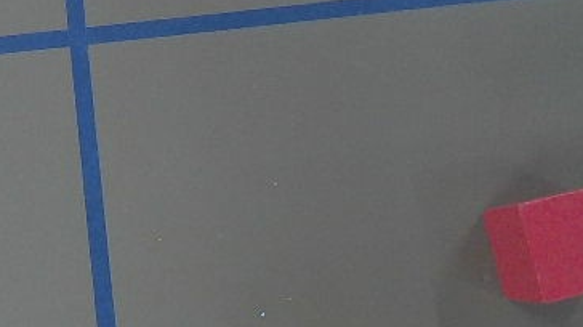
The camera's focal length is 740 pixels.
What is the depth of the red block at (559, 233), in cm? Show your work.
Actual size ≈ 4.8 cm
Endpoints: (550, 197), (574, 295)
Size in pixels = √((574 - 550)² + (295 - 197)²) = 101 px
Distance = focal length × actual size / size in pixels = 740 × 4.8 / 101 = 35.2 cm
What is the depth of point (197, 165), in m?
0.412
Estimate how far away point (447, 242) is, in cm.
41.0
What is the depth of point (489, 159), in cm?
41.5
